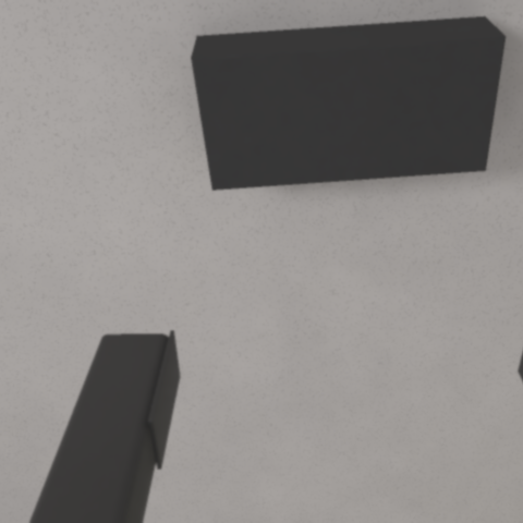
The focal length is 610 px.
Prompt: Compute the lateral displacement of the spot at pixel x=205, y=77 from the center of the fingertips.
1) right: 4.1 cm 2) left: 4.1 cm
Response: 2) left: 4.1 cm

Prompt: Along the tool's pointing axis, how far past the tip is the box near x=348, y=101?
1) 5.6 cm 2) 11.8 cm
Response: 2) 11.8 cm

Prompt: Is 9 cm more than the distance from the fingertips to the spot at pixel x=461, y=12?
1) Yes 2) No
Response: 2) No

